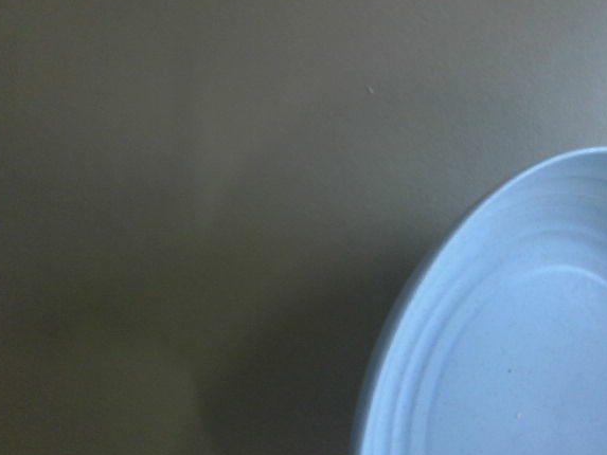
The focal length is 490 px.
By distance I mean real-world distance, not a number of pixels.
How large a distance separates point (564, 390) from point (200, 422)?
5.97 inches

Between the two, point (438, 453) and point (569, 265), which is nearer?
point (438, 453)

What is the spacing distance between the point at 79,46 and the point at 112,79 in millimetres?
16

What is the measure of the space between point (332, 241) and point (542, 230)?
8.5 centimetres

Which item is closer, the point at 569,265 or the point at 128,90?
the point at 128,90

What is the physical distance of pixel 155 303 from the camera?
190 mm

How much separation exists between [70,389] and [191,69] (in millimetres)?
129

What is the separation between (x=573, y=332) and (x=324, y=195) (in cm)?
12.2

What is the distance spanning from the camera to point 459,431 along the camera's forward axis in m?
0.188

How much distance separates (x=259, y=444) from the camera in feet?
0.664

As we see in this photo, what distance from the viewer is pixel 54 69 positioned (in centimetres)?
17.8

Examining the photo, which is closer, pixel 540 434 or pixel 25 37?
pixel 25 37

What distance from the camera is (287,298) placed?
204 mm

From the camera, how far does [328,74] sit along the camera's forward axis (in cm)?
20.6

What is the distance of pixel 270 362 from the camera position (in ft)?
0.667

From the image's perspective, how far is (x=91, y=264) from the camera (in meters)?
0.184

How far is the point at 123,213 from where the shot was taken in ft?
0.612

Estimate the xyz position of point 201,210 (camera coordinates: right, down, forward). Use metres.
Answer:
(-0.040, -0.007, 0.193)

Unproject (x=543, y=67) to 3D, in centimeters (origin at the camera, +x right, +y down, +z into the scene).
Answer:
(11.6, -7.8, 23.6)

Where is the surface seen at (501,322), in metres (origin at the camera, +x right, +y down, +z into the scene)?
(0.080, 0.038, 0.196)

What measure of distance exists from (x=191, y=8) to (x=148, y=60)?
0.026m
